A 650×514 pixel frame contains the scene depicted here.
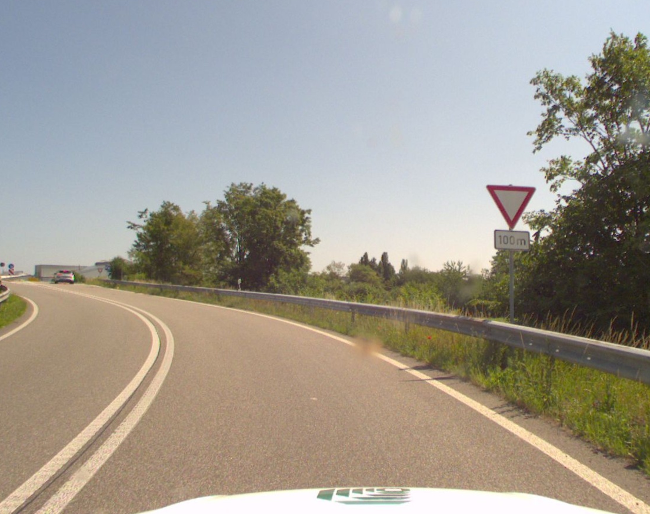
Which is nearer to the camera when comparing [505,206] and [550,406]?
[550,406]

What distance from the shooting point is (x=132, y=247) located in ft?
249

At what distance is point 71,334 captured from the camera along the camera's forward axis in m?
15.8

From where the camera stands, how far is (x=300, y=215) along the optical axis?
3678cm

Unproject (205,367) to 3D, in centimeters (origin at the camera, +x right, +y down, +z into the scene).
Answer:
(-196, 183, 957)

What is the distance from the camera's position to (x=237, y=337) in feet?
46.7

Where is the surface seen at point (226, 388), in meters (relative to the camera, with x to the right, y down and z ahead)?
(-1.34, 1.78, 7.87)

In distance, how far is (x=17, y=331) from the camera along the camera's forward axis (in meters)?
16.9

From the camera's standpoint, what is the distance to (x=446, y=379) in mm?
7973

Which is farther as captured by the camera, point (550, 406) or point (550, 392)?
point (550, 392)

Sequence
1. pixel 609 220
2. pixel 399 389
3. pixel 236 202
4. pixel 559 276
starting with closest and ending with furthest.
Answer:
pixel 399 389 < pixel 609 220 < pixel 559 276 < pixel 236 202

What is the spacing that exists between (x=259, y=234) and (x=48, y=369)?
26.0 m

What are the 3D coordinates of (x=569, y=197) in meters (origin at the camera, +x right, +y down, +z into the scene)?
(4.97, -1.17, 11.29)

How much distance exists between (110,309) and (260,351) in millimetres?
15861

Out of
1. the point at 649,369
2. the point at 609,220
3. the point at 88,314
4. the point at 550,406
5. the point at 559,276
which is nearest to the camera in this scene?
the point at 649,369

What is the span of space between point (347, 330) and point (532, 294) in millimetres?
4839

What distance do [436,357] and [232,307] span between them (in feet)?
58.8

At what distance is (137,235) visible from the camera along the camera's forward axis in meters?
62.0

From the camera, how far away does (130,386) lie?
8192 millimetres

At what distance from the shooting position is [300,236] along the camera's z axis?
38.3m

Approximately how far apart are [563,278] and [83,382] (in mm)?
8794

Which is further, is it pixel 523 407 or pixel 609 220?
pixel 609 220

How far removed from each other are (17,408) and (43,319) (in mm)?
14877
